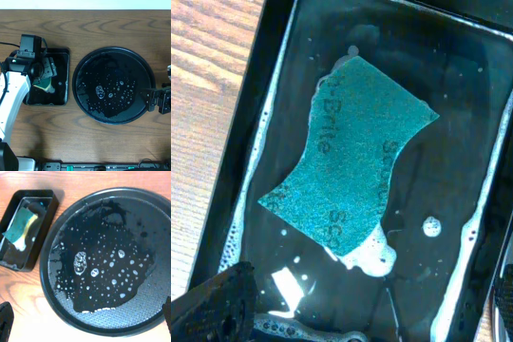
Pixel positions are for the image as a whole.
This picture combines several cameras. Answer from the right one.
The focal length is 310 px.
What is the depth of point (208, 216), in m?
0.188
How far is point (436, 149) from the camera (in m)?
0.233
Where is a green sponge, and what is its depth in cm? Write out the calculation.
Location: (346, 162)
Edges: (312, 238), (395, 82)
Size in pixels = √((395 - 312)² + (238 - 82)²) = 177 px
Physical size ≈ 11.5 cm
Distance = focal length · physical size / size in pixels = 310 · 11.5 / 177 = 20.1 cm
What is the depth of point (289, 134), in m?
0.223
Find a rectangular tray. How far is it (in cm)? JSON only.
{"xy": [240, 162], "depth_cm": 21.0}
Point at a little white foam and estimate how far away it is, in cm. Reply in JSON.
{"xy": [373, 258], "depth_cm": 23.1}
